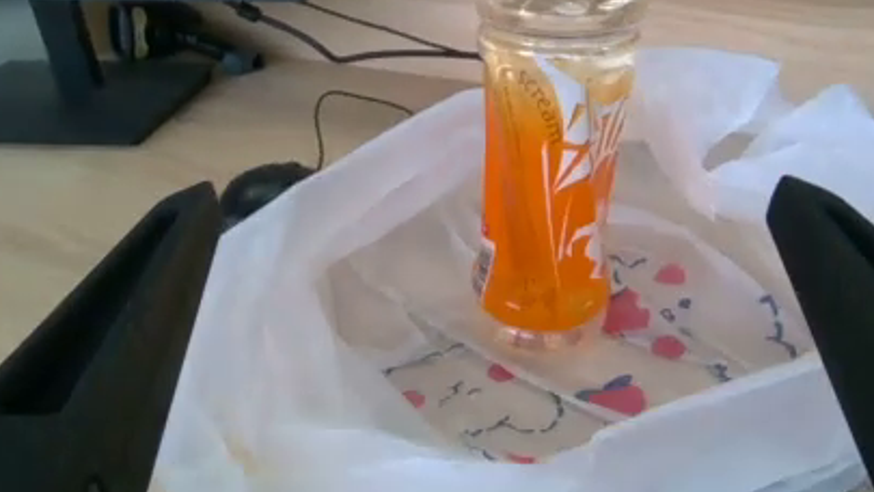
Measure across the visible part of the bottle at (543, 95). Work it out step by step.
True size ≈ 5.9 cm
Edges: (486, 94), (626, 97)
Size in pixels = √((626 - 486)² + (97 - 94)²) = 140 px
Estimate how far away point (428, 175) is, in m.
0.419
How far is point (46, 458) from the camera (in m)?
0.070
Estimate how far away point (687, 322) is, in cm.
37.4
